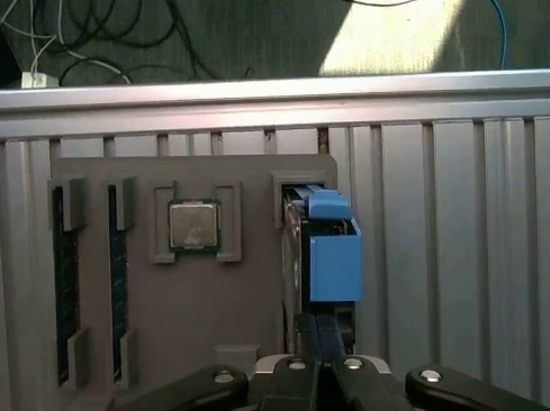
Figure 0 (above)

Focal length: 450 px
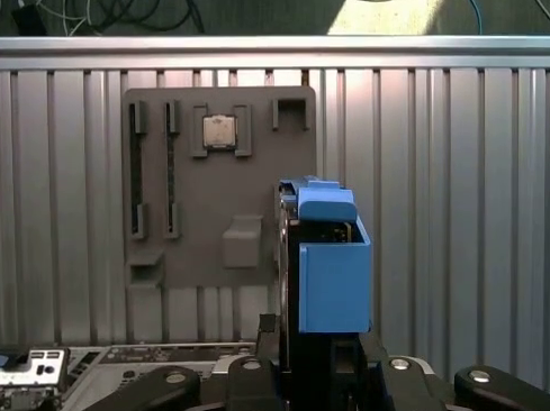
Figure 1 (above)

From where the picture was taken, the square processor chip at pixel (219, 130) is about 19 in away.
